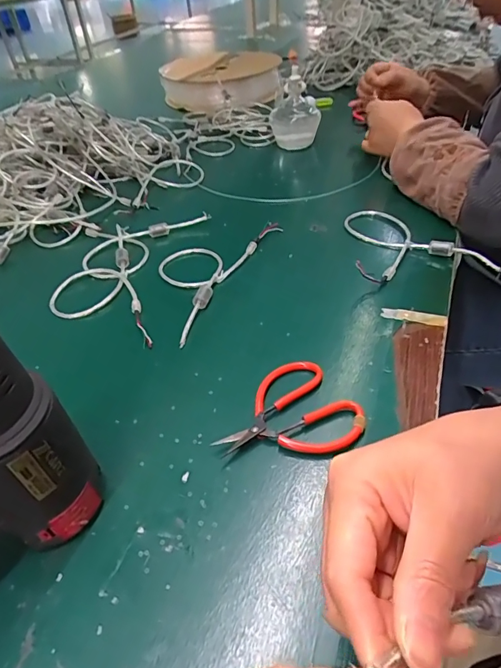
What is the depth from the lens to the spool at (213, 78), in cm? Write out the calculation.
Opposite edges: (160, 82), (281, 61)
True span across the line of sight ≈ 28.9 cm
Apparent span = √((281 - 160)² + (82 - 61)²) = 123 px
Focal length ≈ 430 px
Depth = focal length × true span / apparent span = 430 × 28.9 / 123 = 101.0 cm
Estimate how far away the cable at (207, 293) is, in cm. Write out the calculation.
Opposite edges: (281, 227), (179, 347)
True span across the line of sight ≈ 19.0 cm
Apparent span = √((281 - 179)² + (347 - 227)²) = 157 px
Depth = focal length × true span / apparent span = 430 × 19.0 / 157 = 52.0 cm
